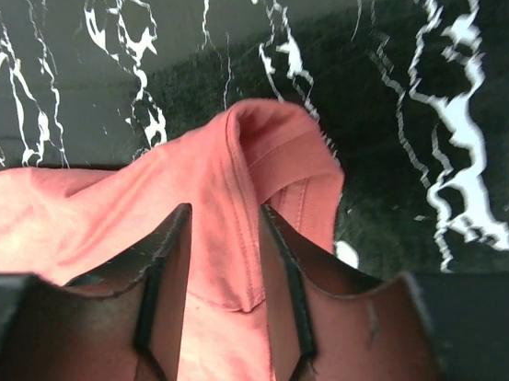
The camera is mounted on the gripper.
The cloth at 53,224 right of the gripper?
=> no
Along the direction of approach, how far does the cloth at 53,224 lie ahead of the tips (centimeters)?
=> about 5.7 centimeters
